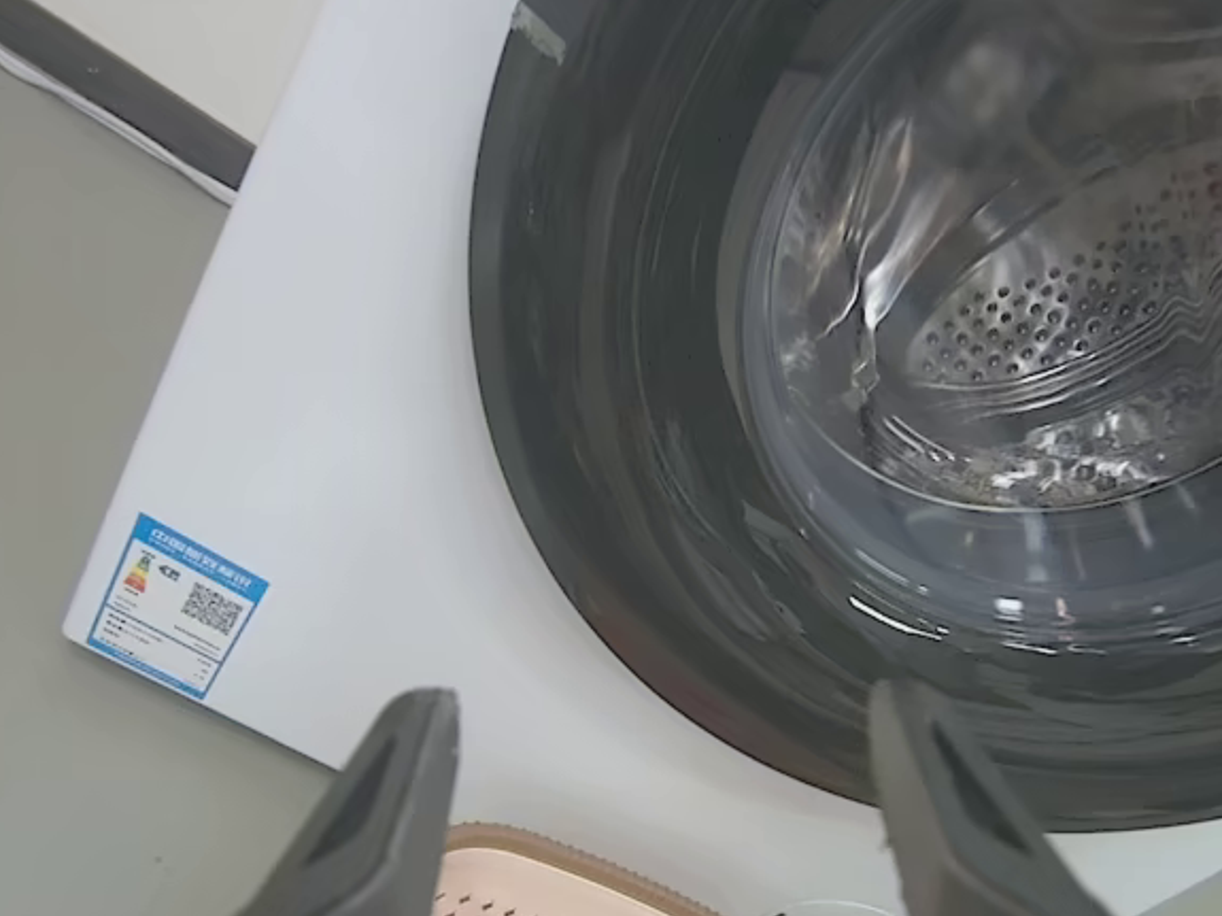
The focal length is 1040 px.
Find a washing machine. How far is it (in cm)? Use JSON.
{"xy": [1123, 277], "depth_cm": 41.9}
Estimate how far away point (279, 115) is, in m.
0.384
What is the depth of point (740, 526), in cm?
46.2
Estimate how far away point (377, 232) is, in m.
0.404
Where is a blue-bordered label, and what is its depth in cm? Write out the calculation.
Position in the image: (179, 600)
Opposite edges: (112, 578), (237, 641)
Size in pixels = sqrt((237 - 112)^2 + (641 - 578)^2) = 140 px
True size: about 7.2 cm
Distance = focal length * true size / size in pixels = 1040 * 7.2 / 140 = 53.5 cm
